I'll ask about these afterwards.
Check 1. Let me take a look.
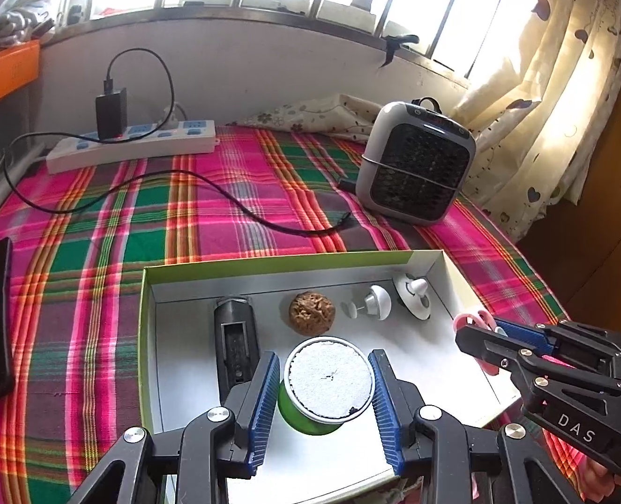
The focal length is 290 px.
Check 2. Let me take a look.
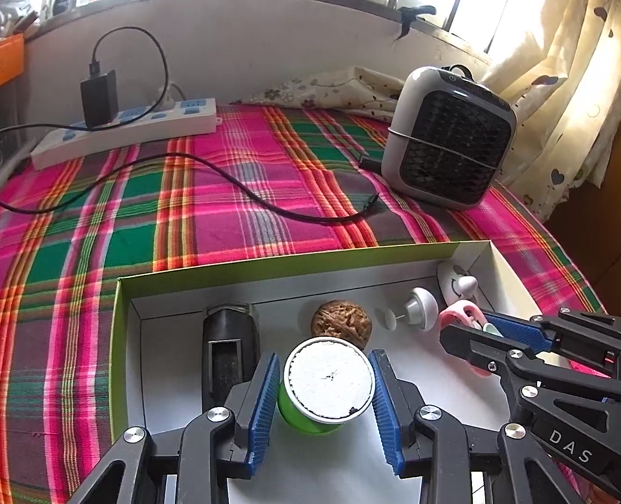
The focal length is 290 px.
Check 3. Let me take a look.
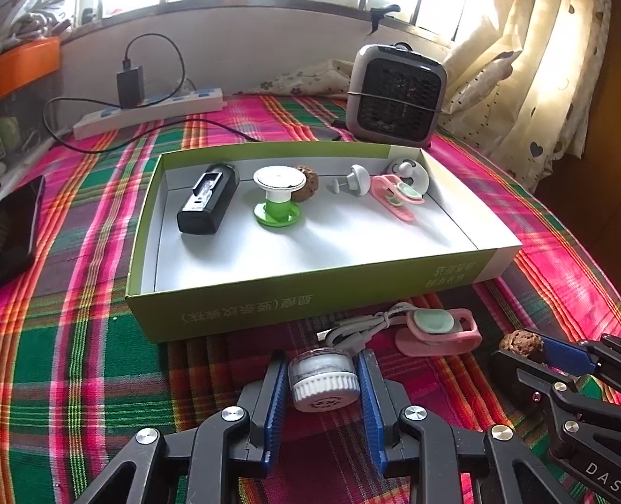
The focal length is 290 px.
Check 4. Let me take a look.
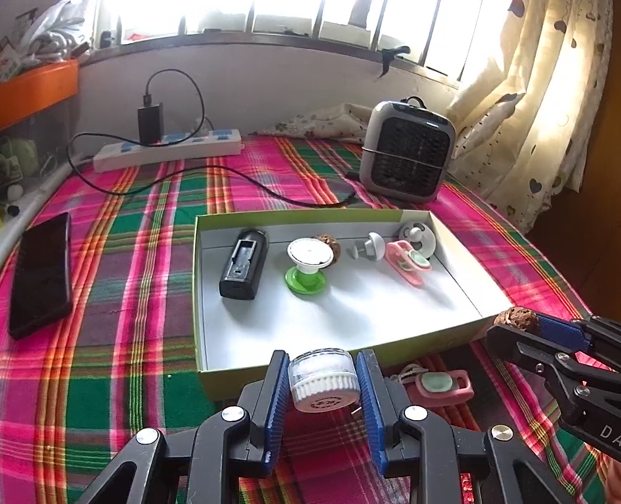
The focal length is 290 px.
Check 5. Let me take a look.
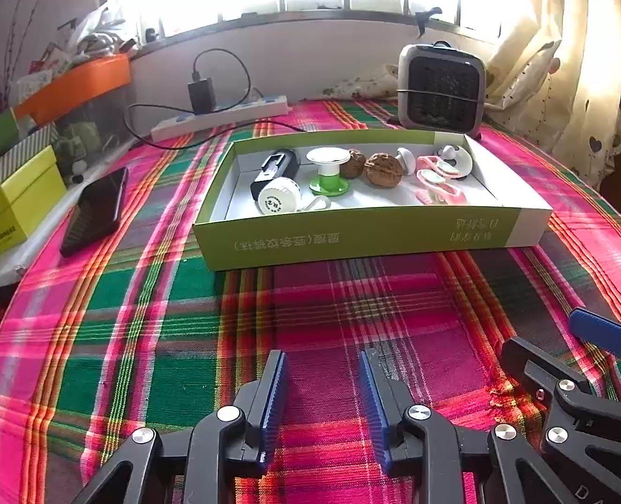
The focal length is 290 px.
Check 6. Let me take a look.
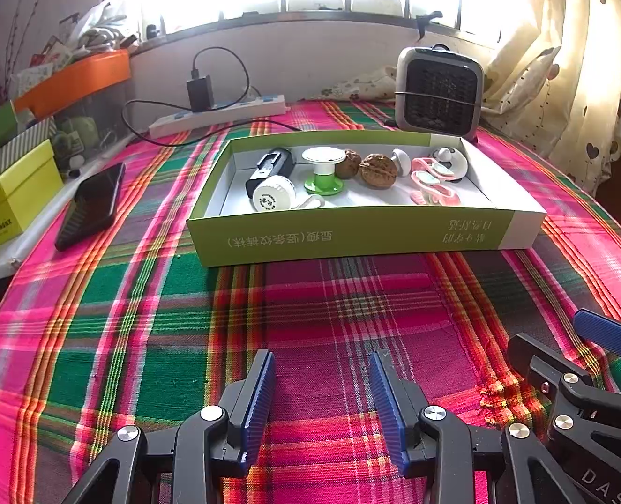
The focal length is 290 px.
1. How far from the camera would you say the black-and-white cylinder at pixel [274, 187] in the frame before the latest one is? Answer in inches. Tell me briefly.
Around 7.5 in.
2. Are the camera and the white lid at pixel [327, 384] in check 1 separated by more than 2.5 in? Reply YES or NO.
YES
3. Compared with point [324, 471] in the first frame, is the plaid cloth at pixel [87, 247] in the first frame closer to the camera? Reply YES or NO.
NO
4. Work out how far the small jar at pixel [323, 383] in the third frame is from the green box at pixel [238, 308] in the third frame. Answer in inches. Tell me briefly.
Roughly 1.9 in in a straight line.
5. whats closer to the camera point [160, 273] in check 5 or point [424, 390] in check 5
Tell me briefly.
Point [424, 390] in check 5, it seems.
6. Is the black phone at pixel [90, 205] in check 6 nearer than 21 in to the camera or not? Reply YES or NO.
YES
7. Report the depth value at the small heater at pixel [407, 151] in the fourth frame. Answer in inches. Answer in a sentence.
That's 13.6 in.
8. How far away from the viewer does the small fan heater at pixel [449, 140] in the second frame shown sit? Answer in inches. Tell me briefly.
Looks like 8.8 in.
